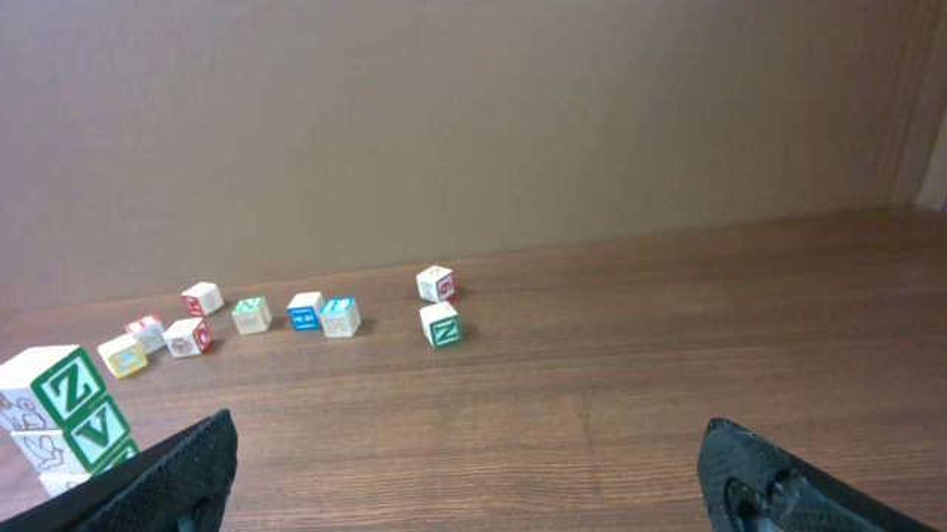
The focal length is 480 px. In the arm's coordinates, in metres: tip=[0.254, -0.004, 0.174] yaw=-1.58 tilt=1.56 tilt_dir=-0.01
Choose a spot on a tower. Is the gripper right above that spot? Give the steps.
Tower: pixel (61, 421)
Going straight down, the gripper lands: below the picture
Gap right in the picture ≈ -0.206 m
Gap up in the picture ≈ 0.101 m
Picture right, in the arm's axes = (cos(yaw), sin(yaw)) = (cos(-1.58), sin(-1.58)) = (-0.009, -1.000)
Picture up, in the arm's axes = (-sin(yaw), cos(yaw)) = (1.000, -0.009)
Move = gap right · picture right + gap up · picture up = -0.206 · (-0.009, -1.000) + 0.101 · (1.000, -0.009) = (0.103, 0.205) m
Target = tip + move = (0.254, -0.004) + (0.103, 0.205) = (0.357, 0.201) m
Length of the move = √(0.103² + 0.205²) = 0.229 m
Lined up (within 0.02 m)? 0.229 ≥ 0.02, so no
